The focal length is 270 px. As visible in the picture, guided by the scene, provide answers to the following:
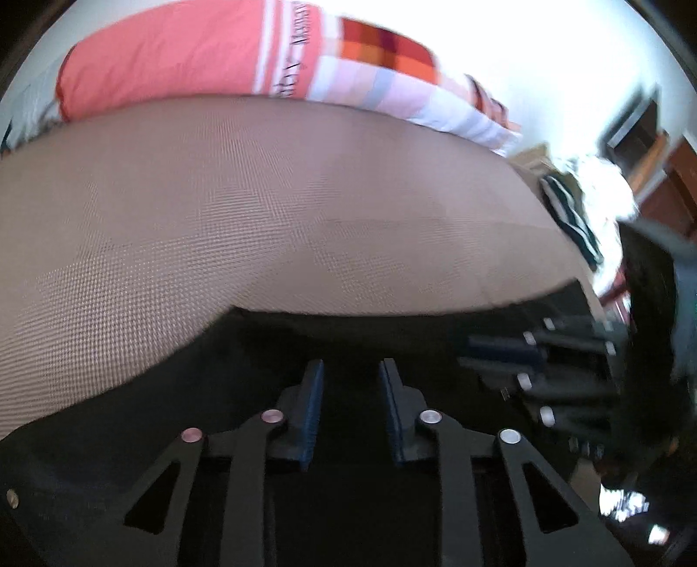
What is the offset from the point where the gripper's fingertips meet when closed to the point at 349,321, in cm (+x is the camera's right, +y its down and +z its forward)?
(0.1, -1.9, 2.7)

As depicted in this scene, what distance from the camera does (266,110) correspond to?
0.259 meters

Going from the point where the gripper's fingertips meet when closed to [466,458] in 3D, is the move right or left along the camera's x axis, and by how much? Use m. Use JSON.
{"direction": "right", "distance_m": 0.031}

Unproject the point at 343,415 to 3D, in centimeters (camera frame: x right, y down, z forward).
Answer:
(-0.3, 6.4, 13.3)

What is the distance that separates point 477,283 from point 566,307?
192 mm

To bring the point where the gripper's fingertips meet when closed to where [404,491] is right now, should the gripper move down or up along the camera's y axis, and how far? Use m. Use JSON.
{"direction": "down", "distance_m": 0.076}

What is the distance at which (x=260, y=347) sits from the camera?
128 millimetres

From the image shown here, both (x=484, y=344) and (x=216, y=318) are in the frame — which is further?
(x=484, y=344)

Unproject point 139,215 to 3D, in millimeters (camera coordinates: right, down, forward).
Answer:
(-152, -58, 143)

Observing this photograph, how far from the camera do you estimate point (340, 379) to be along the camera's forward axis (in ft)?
0.464

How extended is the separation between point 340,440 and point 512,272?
0.894 feet

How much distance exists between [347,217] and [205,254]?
0.378ft

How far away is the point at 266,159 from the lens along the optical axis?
0.700ft

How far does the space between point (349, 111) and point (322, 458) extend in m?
0.414

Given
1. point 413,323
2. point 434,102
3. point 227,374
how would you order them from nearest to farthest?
point 227,374 < point 413,323 < point 434,102

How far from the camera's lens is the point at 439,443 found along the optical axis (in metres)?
0.064

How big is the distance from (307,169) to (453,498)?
252 mm

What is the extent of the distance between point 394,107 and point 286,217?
0.309m

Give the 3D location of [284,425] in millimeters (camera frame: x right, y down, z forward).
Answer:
(-20, 41, 76)

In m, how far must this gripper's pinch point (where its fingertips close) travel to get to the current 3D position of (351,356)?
0.016

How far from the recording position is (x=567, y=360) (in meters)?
0.131

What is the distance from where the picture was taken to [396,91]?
30.7cm

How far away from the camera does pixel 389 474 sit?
123mm

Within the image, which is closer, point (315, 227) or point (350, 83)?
point (315, 227)

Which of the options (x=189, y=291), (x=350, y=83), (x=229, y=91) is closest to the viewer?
(x=189, y=291)

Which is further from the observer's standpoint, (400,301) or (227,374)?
(400,301)

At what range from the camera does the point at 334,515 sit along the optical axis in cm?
9.9
